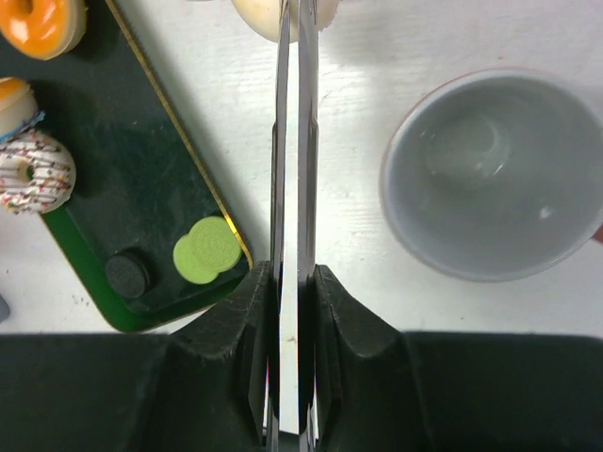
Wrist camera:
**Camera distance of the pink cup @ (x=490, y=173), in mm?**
226 millimeters

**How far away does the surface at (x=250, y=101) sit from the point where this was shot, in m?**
0.264 meters

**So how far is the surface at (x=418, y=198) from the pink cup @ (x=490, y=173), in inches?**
2.4 inches

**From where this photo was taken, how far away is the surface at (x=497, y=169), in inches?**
8.9 inches

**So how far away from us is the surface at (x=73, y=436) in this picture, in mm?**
28 millimeters

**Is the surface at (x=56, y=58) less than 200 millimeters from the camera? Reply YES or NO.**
NO

